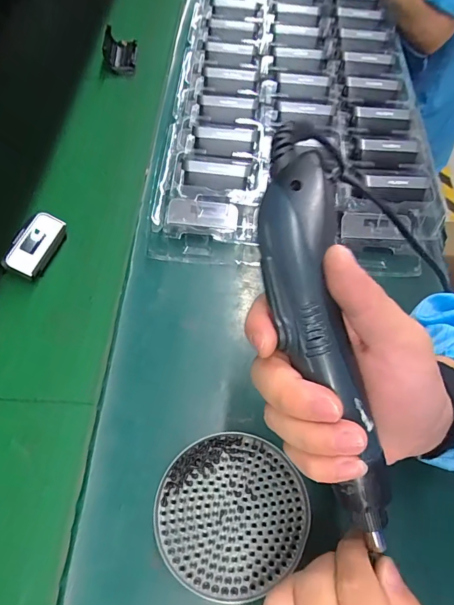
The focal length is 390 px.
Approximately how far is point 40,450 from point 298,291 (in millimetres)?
271

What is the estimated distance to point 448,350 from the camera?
27.3 centimetres

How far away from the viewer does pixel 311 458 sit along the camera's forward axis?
0.631ft

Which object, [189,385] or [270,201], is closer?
[270,201]

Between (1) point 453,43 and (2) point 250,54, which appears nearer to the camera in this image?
(2) point 250,54

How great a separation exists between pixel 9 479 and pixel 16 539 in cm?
4.7

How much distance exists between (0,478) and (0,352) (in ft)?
0.394

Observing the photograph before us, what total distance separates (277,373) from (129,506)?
18.5 centimetres

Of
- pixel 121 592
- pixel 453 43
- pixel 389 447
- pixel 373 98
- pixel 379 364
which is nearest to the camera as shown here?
pixel 379 364

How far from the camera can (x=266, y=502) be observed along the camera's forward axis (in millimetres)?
291

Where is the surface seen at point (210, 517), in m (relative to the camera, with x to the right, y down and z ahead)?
(-0.013, 0.163, 0.284)

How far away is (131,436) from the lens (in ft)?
1.069

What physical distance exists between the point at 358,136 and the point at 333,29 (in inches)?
9.52

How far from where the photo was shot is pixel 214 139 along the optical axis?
45.5 cm

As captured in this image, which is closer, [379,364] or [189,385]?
[379,364]

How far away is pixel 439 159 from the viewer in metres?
1.039

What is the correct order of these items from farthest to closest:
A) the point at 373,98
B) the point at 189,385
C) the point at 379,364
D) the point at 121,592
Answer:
the point at 373,98 > the point at 189,385 > the point at 121,592 > the point at 379,364

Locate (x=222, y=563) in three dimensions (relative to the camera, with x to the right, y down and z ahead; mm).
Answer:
(-3, 189, 267)

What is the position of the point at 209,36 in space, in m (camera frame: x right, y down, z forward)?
(-0.023, -0.359, 0.572)

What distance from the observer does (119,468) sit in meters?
0.310

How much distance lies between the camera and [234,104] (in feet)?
1.614

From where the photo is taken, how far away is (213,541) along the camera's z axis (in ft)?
0.902

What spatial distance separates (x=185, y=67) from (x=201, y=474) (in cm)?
53.3
